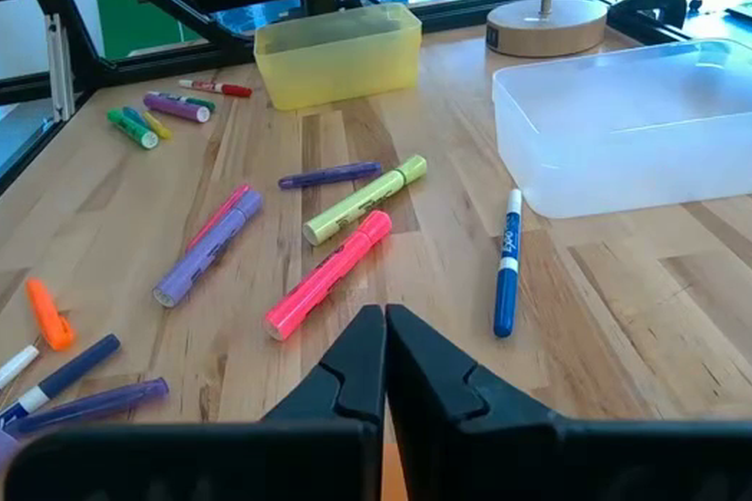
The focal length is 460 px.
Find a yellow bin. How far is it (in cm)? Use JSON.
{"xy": [332, 56], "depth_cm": 51.0}
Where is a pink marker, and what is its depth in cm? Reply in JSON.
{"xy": [284, 316], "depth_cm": 27.1}
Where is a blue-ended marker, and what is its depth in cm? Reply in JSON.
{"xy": [504, 306], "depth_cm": 25.8}
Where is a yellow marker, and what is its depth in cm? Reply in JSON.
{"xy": [154, 122], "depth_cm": 54.4}
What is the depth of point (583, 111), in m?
0.391
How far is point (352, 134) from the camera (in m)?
0.469
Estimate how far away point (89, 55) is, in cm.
67.0
